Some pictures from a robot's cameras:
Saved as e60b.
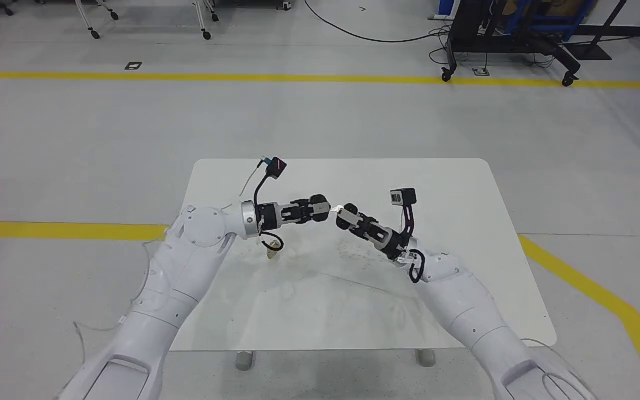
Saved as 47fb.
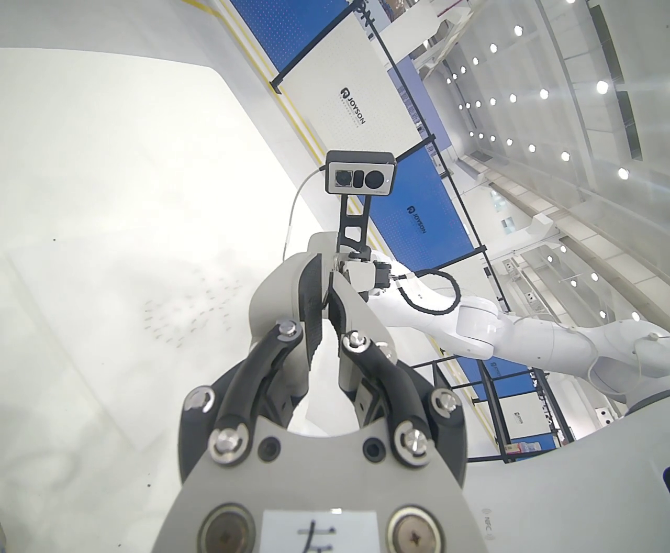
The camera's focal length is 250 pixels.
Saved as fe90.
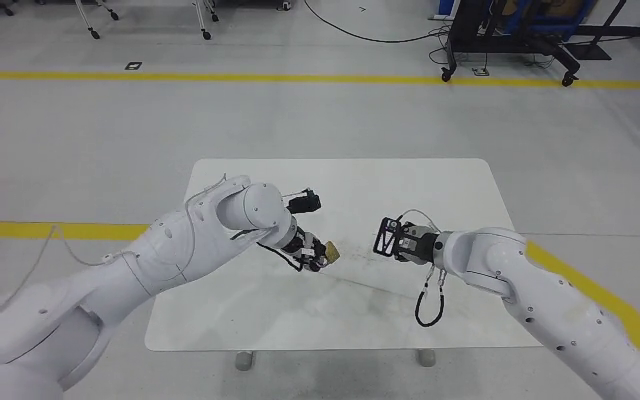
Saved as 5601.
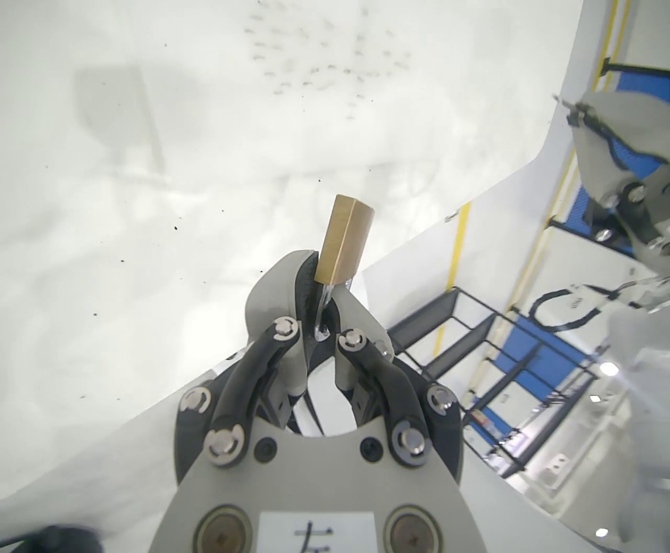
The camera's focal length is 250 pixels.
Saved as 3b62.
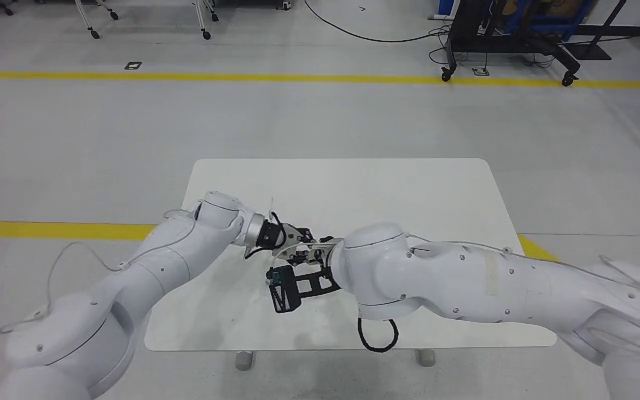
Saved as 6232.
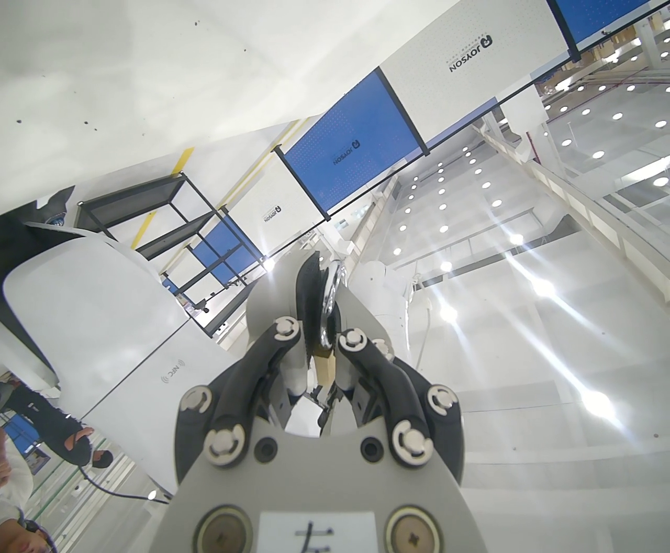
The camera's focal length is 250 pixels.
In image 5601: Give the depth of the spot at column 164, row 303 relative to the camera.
0.223 m.
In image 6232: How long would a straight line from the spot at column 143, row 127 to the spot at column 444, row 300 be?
8.688 m.
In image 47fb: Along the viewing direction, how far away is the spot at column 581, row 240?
4.722 m.
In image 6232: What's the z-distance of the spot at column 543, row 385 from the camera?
5.835 m.
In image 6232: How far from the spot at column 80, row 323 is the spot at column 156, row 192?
1.959 m.
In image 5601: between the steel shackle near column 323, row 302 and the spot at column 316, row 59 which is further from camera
The spot at column 316, row 59.
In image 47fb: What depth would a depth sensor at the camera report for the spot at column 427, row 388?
0.078 m.
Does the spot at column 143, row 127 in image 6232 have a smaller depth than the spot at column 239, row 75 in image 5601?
No.
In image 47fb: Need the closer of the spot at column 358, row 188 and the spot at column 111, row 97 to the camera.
The spot at column 358, row 188.
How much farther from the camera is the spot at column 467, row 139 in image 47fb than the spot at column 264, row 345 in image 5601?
7.130 m.
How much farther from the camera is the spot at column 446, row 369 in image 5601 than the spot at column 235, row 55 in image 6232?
1.770 m.
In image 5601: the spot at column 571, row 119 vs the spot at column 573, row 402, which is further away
The spot at column 573, row 402.
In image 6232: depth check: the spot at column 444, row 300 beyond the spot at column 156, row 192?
Yes.
